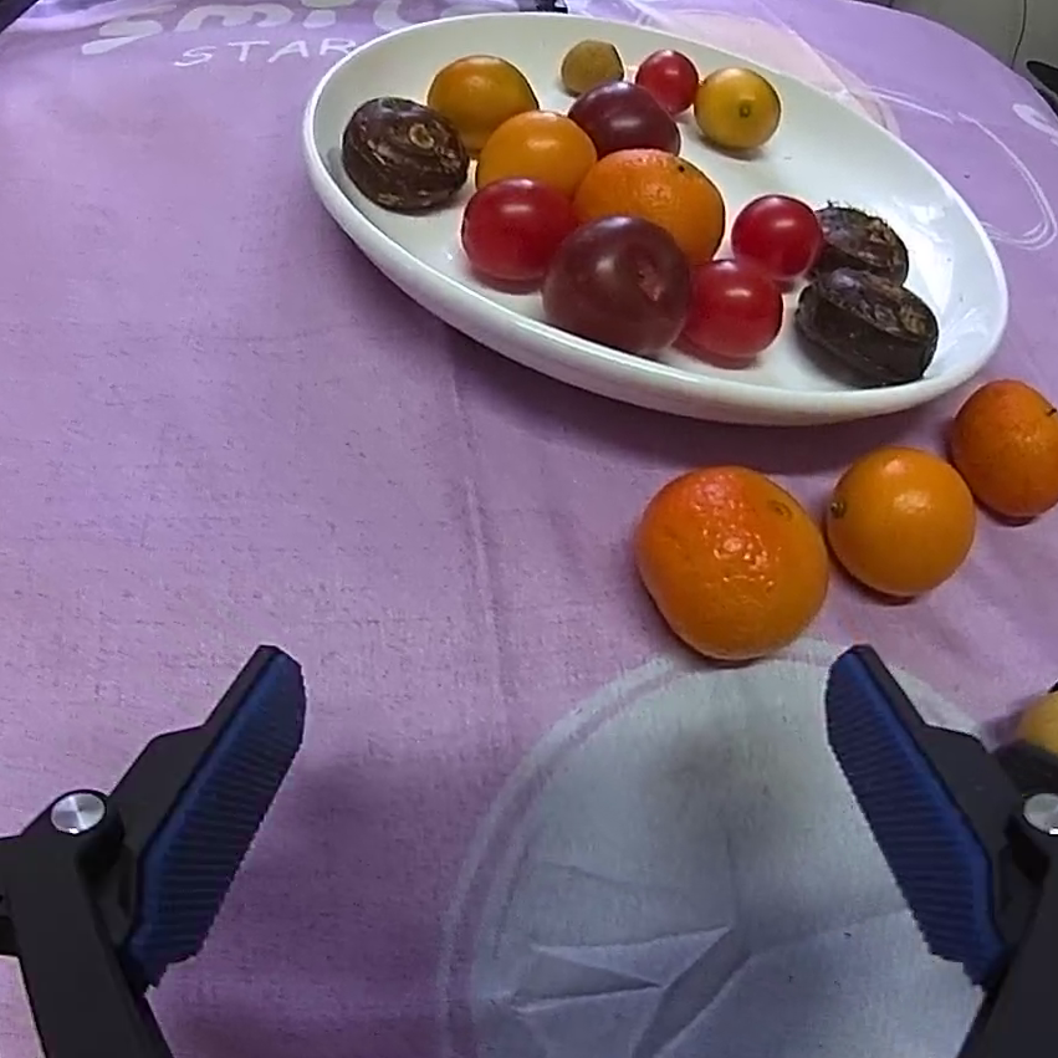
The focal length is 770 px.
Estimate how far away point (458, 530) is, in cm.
17.4
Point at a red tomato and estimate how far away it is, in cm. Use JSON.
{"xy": [736, 303], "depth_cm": 20.3}
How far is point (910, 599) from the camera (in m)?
0.19
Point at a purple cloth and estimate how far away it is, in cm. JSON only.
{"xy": [18, 399], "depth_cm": 17.0}
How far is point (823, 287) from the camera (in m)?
0.21
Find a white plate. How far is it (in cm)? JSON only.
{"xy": [826, 153], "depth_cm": 31.9}
